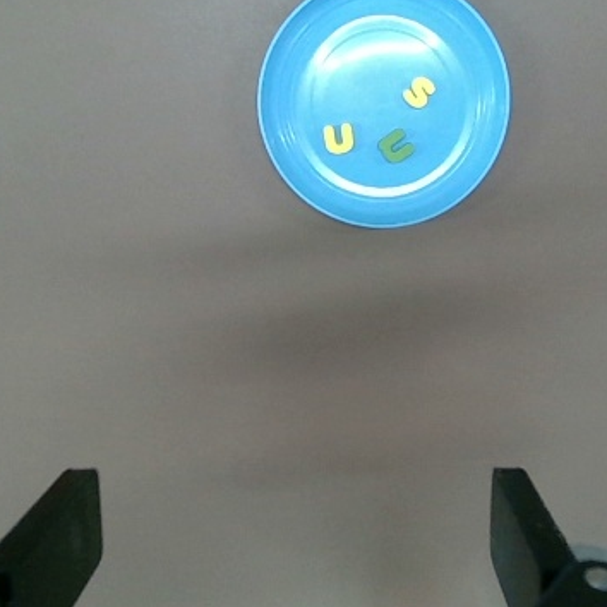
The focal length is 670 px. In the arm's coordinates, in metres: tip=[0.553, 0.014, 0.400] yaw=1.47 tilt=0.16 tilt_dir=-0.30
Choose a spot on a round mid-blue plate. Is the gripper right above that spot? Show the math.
Round mid-blue plate: pixel (381, 83)
Going straight down, the gripper lands at: (341, 192)
Gap right in the image ≈ 0.032 m
Gap up in the image ≈ 0.087 m
Image right, in the arm's axes = (cos(yaw), sin(yaw)) = (cos(1.47), sin(1.47)) = (0.101, 0.995)
Image up, in the arm's axes = (-sin(yaw), cos(yaw)) = (-0.995, 0.101)
Move = gap right × image right + gap up × image up = 0.032 × (0.101, 0.995) + 0.087 × (-0.995, 0.101) = (-0.083, 0.041) m
New position = tip + move = (0.553, 0.014) + (-0.083, 0.041) = (0.470, 0.055) m
Length of the move = √((-0.083)² + 0.041²) = 0.093 m
Lined up (within 0.02 m)? 0.093 ≥ 0.02, so no
